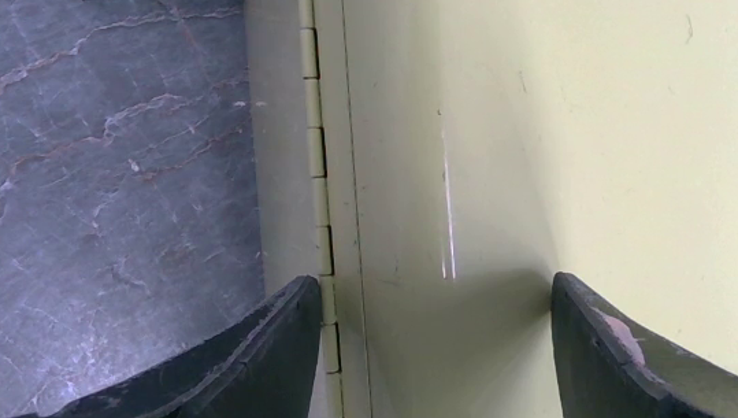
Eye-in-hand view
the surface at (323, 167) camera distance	0.153 m.
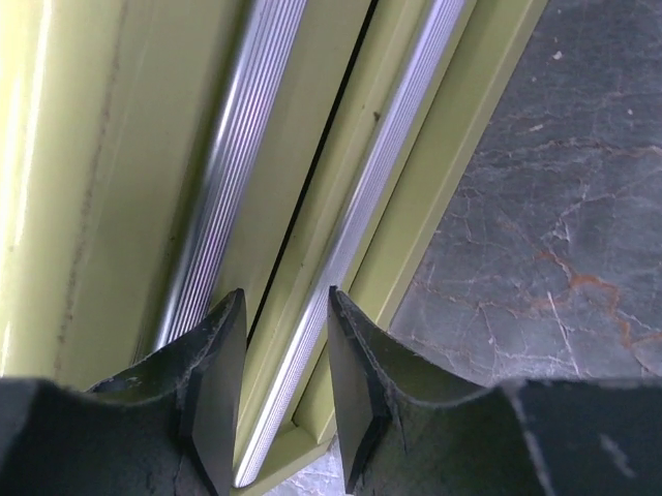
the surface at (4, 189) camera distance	0.081 m.
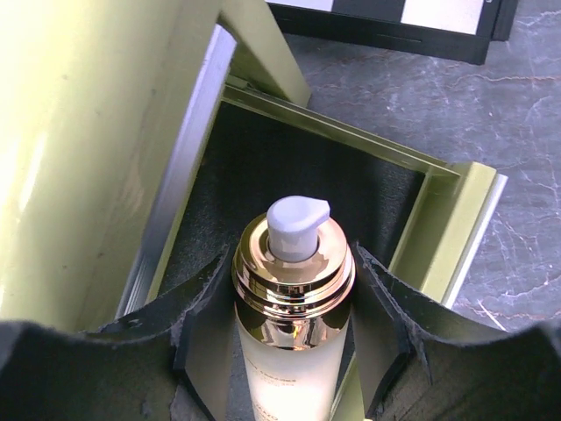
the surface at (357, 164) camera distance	0.216 m.
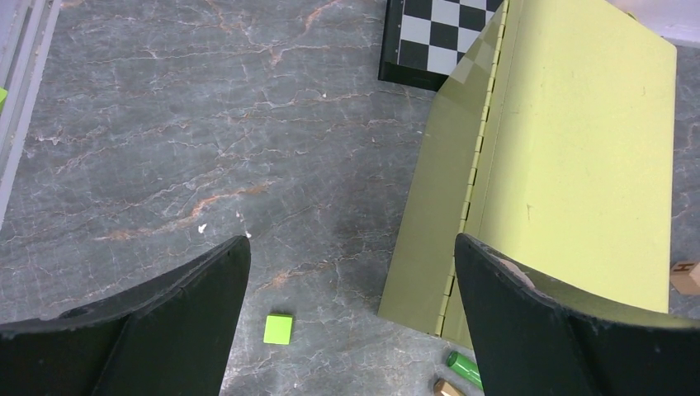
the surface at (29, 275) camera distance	0.335 m.
